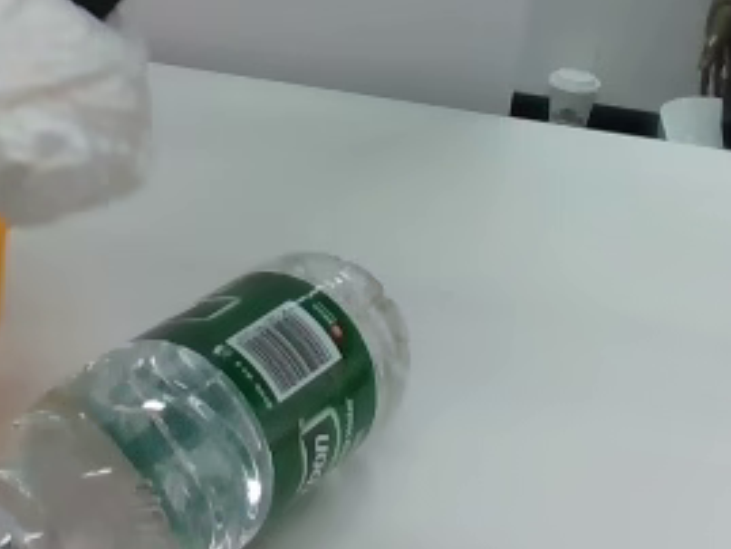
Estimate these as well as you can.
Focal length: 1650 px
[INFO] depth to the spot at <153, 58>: 79.8 cm
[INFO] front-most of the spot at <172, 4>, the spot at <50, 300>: The spot at <50, 300>
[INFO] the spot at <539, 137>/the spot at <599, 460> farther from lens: The spot at <539, 137>
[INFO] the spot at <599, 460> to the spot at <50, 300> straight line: 18.7 cm
